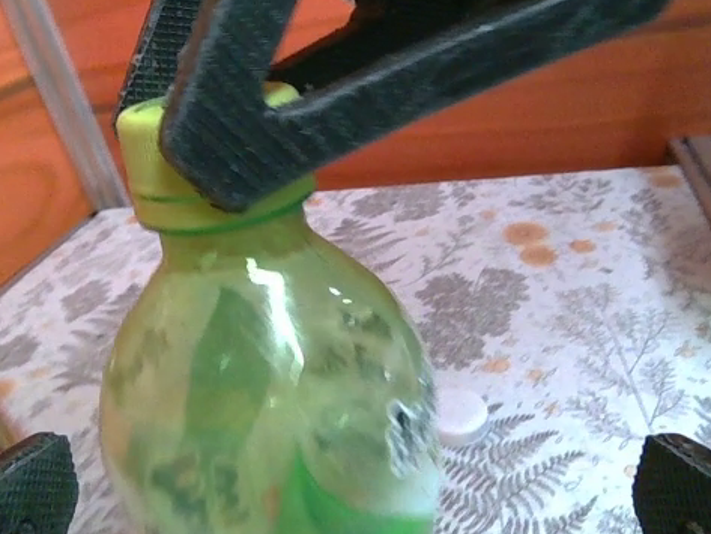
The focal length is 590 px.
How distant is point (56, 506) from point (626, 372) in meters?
0.36

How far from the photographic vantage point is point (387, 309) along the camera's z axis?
0.10 meters

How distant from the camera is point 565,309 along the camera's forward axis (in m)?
0.44

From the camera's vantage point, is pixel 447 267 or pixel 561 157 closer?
pixel 447 267

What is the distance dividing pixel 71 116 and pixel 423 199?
0.49 meters

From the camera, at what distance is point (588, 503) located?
306 mm

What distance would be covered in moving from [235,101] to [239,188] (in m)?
0.01

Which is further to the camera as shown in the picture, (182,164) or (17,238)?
(17,238)

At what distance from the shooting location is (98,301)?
0.58 metres

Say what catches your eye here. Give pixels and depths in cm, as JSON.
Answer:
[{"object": "green bottle", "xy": [268, 414], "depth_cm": 9.2}, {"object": "white cap", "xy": [463, 420], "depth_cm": 35.4}]

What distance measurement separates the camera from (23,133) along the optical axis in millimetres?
729

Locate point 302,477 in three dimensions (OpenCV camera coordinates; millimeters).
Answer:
(-8, 33, 93)

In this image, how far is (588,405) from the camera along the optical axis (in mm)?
360

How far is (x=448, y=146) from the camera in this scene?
2.274 feet

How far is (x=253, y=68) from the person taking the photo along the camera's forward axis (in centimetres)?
7.9

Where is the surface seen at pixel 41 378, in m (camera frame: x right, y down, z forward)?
(-0.266, 0.094, 0.490)

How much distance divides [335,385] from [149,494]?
3.9 centimetres

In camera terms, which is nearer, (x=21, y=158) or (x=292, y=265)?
(x=292, y=265)
